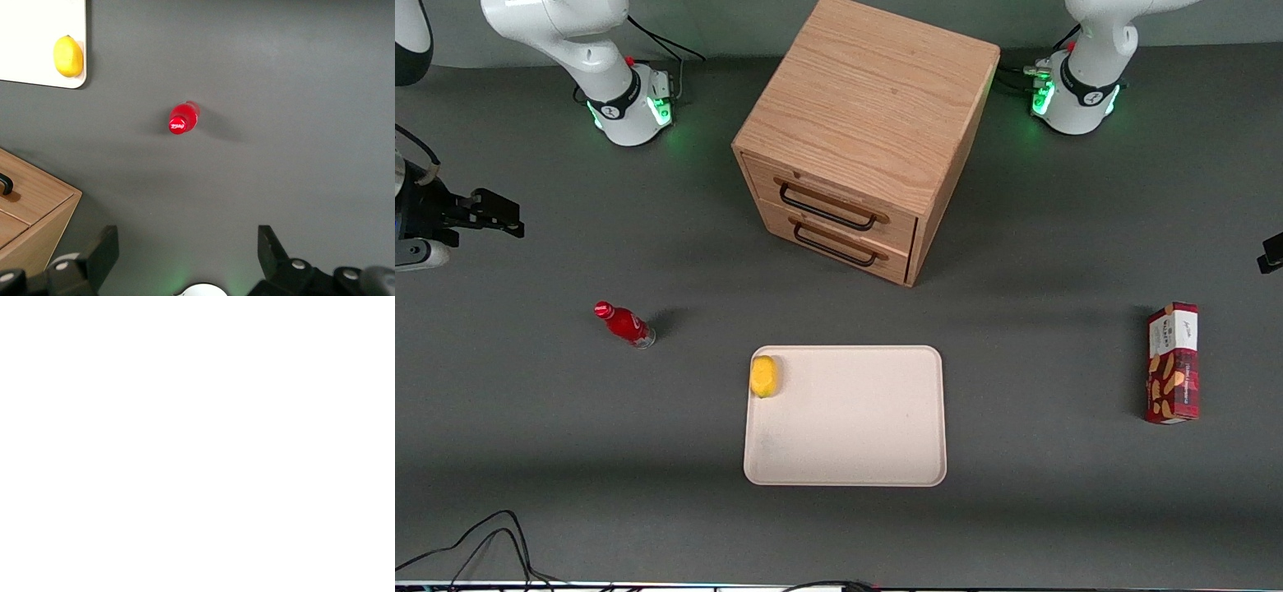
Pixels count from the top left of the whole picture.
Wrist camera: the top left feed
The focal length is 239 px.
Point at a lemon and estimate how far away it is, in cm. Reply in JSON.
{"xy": [68, 55], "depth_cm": 48.1}
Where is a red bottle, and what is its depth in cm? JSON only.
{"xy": [183, 118], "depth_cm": 37.5}
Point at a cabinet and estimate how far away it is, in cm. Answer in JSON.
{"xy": [34, 210], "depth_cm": 48.0}
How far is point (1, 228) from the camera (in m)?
0.411
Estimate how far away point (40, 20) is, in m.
0.507
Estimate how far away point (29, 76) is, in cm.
53.7
